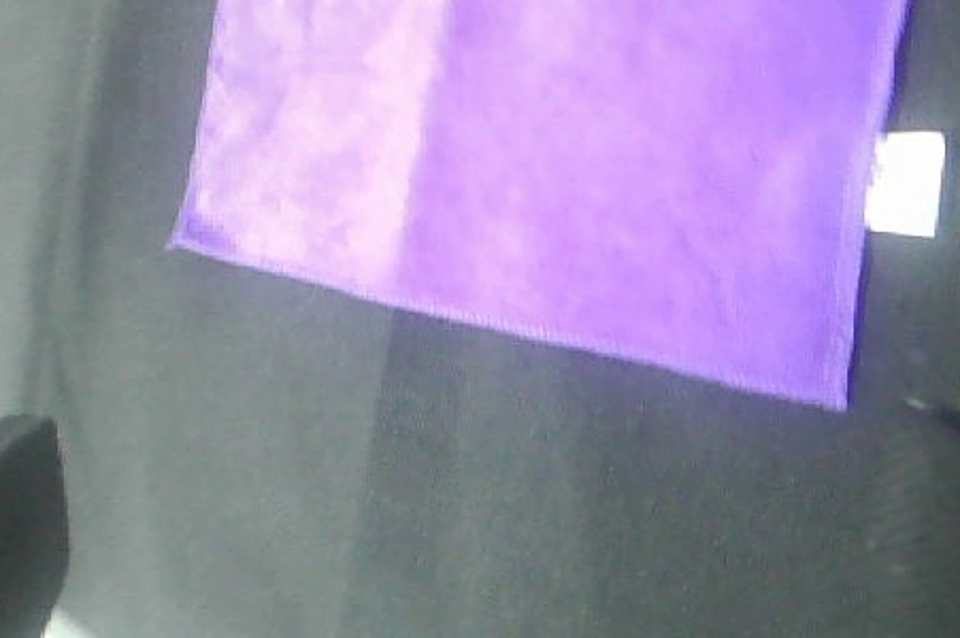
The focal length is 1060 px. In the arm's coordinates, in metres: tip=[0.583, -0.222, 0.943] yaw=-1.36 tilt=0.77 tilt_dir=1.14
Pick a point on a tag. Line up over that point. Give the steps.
Tag: pixel (909, 160)
Going straight down, the gripper lands at: (906, 376)
Error right in the image ≈ 0.002 m
Error up in the image ≈ 0.055 m
Image right, in the arm's axes = (cos(yaw), sin(yaw)) = (cos(-1.36), sin(-1.36)) = (0.209, -0.978)
Image up, in the arm's axes = (-sin(yaw), cos(yaw)) = (0.978, 0.209)
Move = error right * image right + error up * image up = 0.002 * (0.209, -0.978) + 0.055 * (0.978, 0.209) = (0.054, 0.010) m
Goal = tip + move = (0.583, -0.222) + (0.054, 0.010) = (0.637, -0.212) m
Distance to move = sqrt(0.054^2 + 0.010^2) = 0.055 m
Lined up before moving (within 0.02 m)? 0.055 >= 0.02, so no
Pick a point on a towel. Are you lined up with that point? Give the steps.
Towel: pixel (563, 3)
Going straight down, the gripper lands at: (906, 376)
Error right in the image ≈ -0.102 m
Error up in the image ≈ 0.113 m
Image right, in the arm's axes = (cos(yaw), sin(yaw)) = (cos(-1.36), sin(-1.36)) = (0.209, -0.978)
Image up, in the arm's axes = (-sin(yaw), cos(yaw)) = (0.978, 0.209)
Move = error right * image right + error up * image up = -0.102 * (0.209, -0.978) + 0.113 * (0.978, 0.209) = (0.089, 0.123) m
Goal = tip + move = (0.583, -0.222) + (0.089, 0.123) = (0.672, -0.099) m
Distance to move = sqrt(0.089^2 + 0.123^2) = 0.152 m
Lined up (within 0.02 m)? 0.152 >= 0.02, so no
